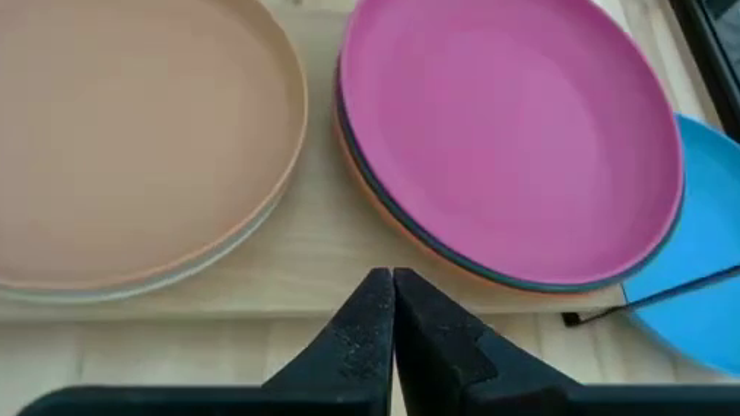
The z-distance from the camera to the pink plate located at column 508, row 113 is 10.5 inches.
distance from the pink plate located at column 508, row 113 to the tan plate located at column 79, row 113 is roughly 8.9 inches
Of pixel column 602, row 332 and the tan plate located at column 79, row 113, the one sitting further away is pixel column 602, row 332.
